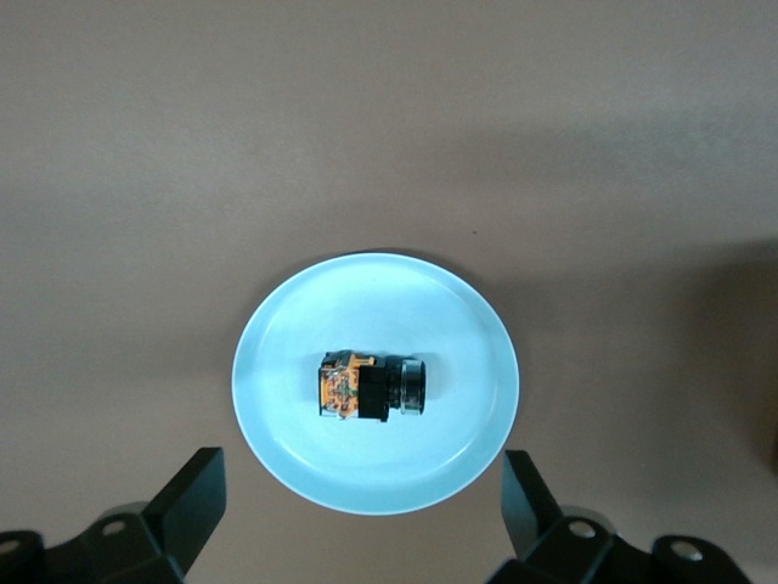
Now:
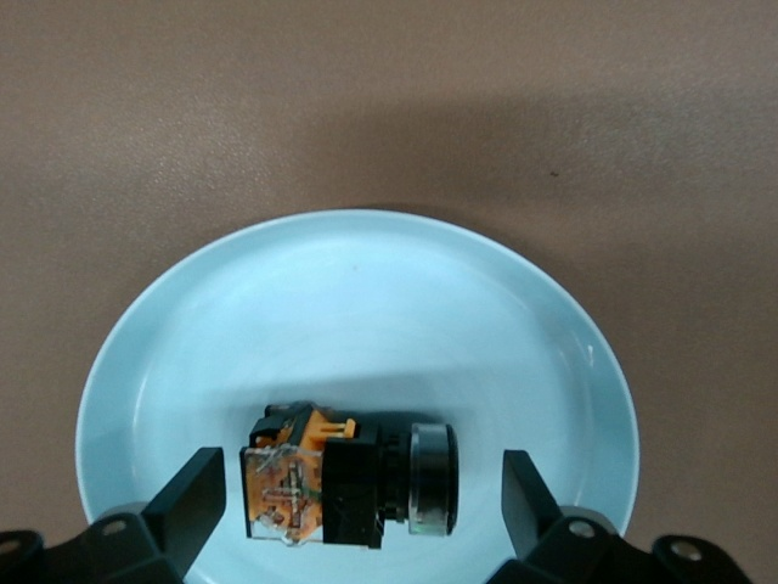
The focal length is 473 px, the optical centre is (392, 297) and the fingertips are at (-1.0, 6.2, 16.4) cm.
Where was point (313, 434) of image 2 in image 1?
[353, 363]
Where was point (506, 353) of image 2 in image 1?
[453, 325]
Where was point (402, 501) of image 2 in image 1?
[397, 396]
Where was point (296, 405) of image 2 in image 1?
[342, 352]
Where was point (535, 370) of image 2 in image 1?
[468, 334]
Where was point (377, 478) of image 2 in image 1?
[385, 384]
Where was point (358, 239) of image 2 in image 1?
[375, 266]
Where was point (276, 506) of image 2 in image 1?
[335, 398]
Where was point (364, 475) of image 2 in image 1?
[379, 383]
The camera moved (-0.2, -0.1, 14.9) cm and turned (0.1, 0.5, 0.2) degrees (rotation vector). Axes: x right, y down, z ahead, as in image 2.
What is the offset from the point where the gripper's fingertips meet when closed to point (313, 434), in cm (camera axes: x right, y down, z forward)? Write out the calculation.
Same point in image 1: (353, 363)
Lens distortion: small
Without the rotation = (353, 363) rotated by (-0.1, -0.5, -0.2) degrees = (349, 364)
Disparity in y = 364 − 434 = -70 px
Pixels from centre = 364 − 297 = 67 px
Depth = (focal length × move down − pixels from centre × move ahead) / disparity = (473 × (-0.1) − 67 × 14.9) / (-70) = (-47.3 − 998.3) / (-70) = -1045.6 / (-70) = 14.9 cm
Right of the camera = (x − centre x) × depth / focal length = (313 − 392) × 14.9 / 473 = -2.5 cm
Down from the camera = (y − centre y) × depth / focal length = (434 − 297) × 14.9 / 473 = 4.3 cm
Offset = (right, down, depth) − fingertips = (-2.5, 4.3, 14.9) − (-1.0, 6.2, 16.4) = (-1.5, -1.9, -1.5) cm
Between the fingers? no
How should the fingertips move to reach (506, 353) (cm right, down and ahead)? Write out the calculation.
Same point in image 1: (453, 325)
Lens distortion: small
Without the rotation = (453, 325) rotated by (-0.1, -0.5, -0.2) degrees = (449, 326)
Disparity in x = 449 − 506 = -57 px
Pixels from centre = 449 − 392 = 57 px
Depth = (focal length × move right − pixels from centre × move ahead) / disparity = (473 × (-0.2) − 57 × 14.9) / (-57) = (-94.6 − 849.3) / (-57) = -943.9 / (-57) = 16.6 cm
Right of the camera = (x − centre x) × depth / focal length = (506 − 392) × 16.6 / 473 = 4.0 cm
Down from the camera = (y − centre y) × depth / focal length = (353 − 297) × 16.6 / 473 = 2.0 cm
Offset = (right, down, depth) − fingertips = (4.0, 2.0, 16.6) − (-1.0, 6.2, 16.4) = (5.0, -4.2, 0.2) cm
Between the fingers? no
